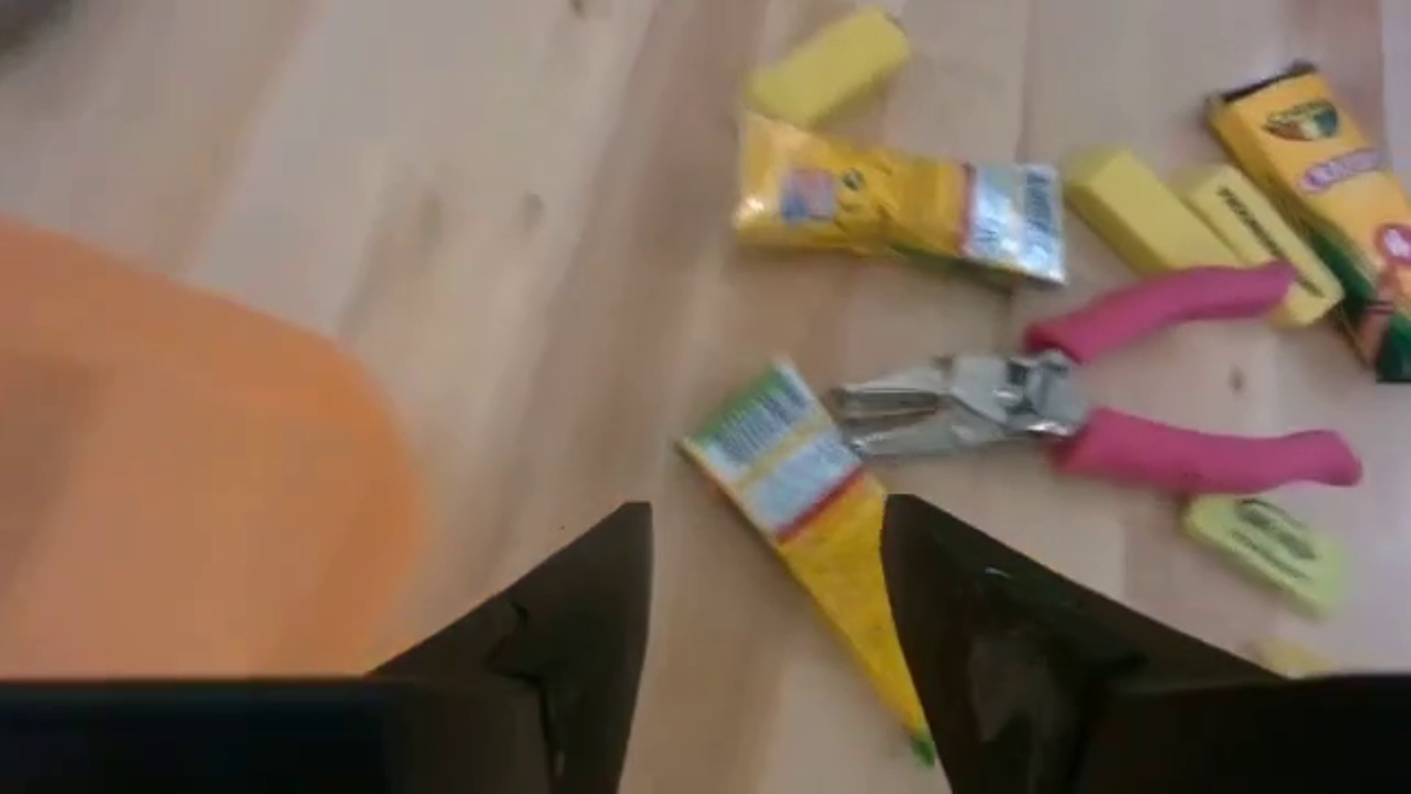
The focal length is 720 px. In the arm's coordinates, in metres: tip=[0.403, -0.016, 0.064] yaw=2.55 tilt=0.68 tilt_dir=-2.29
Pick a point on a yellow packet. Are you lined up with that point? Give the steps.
Yellow packet: pixel (810, 512)
Where the gripper would land if it went straight down: (720, 573)
Gap right in the image ≈ 0.019 m
Gap up in the image ≈ 0.011 m
Image right, in the arm's axes = (cos(yaw), sin(yaw)) = (cos(2.55), sin(2.55)) = (-0.830, 0.558)
Image up, in the arm's axes = (-sin(yaw), cos(yaw)) = (-0.558, -0.830)
Move = gap right * image right + gap up * image up = 0.019 * (-0.830, 0.558) + 0.011 * (-0.558, -0.830) = (-0.022, 0.001) m
New position = tip + move = (0.403, -0.016) + (-0.022, 0.001) = (0.381, -0.015) m
Distance to move = sqrt((-0.022)^2 + 0.001^2) = 0.022 m
Lined up (within 0.02 m)? 0.022 >= 0.02, so no
